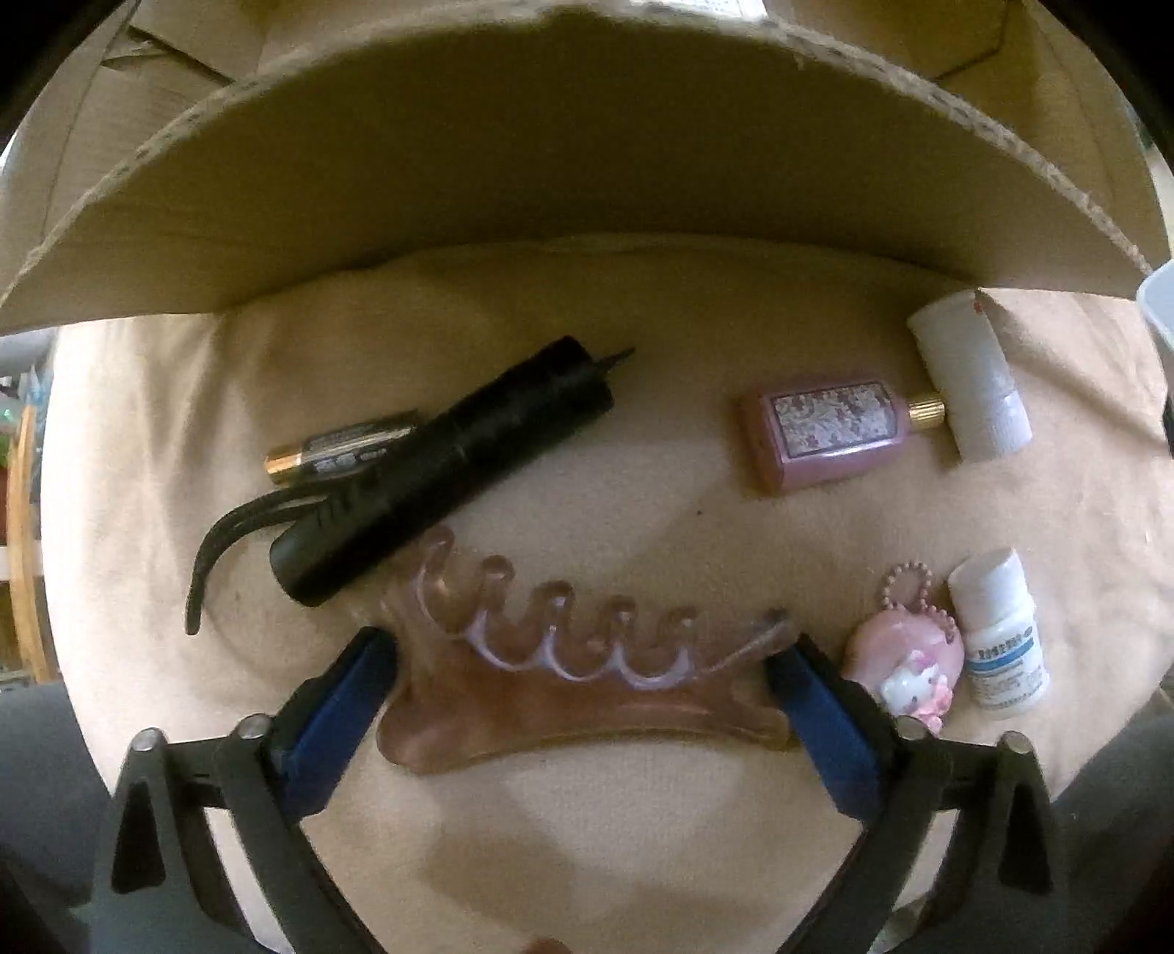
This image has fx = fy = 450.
If you scanned the image starting at its left edge, which would you reach last, the black cylindrical flashlight or the pink rectangular perfume bottle at (829, 436)?
=> the pink rectangular perfume bottle
After mirroring the image horizontally, which of the two has the smaller x coordinate, the pink rectangular perfume bottle at (829, 436) or the black cylindrical flashlight?
=> the pink rectangular perfume bottle
